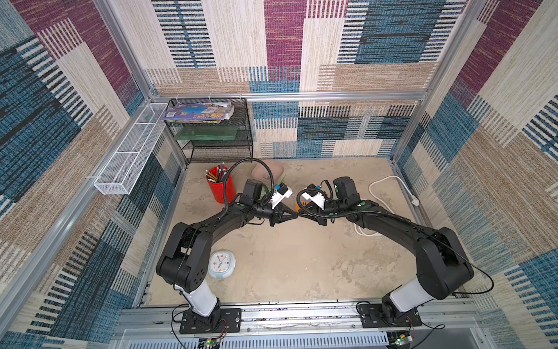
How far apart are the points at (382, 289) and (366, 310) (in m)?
0.108
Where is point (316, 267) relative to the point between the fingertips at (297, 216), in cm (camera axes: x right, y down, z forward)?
8.0, 20.9, 4.7
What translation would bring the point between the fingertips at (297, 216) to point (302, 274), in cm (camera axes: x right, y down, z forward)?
2.0, 22.9, 2.5
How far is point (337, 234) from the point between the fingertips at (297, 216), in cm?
24.7
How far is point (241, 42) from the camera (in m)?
0.797
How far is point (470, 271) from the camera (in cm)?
46.6
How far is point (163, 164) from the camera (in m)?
1.075
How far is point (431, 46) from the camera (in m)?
0.829
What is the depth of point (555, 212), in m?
0.537
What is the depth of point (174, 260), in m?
0.484
